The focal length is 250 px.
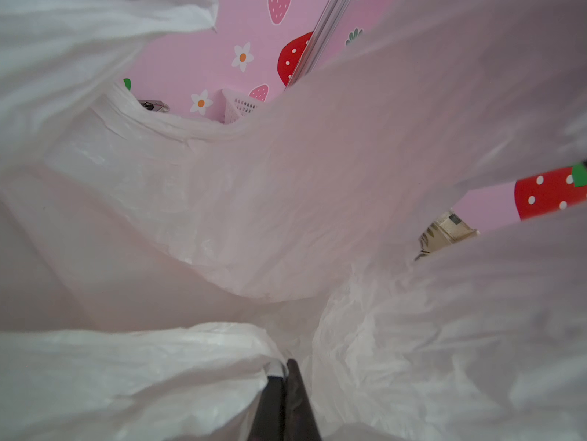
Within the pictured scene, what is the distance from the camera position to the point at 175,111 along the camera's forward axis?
2.000 feet

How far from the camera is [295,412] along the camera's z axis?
65 mm

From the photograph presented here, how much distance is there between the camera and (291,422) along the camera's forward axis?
0.062 m

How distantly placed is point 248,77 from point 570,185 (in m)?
0.735

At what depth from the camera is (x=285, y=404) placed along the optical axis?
2.70 inches

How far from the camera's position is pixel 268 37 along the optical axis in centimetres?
63.9

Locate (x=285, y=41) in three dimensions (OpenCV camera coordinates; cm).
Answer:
(-2.4, -44.7, 67.9)

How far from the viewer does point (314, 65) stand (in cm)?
75.3

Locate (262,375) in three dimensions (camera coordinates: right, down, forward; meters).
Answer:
(-0.014, 0.063, 0.104)

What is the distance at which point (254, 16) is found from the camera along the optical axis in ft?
1.917

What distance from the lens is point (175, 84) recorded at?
56.6 centimetres

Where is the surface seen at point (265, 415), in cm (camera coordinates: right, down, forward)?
(-0.8, 4.9, 6.4)

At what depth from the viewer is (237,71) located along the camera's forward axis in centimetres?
64.7
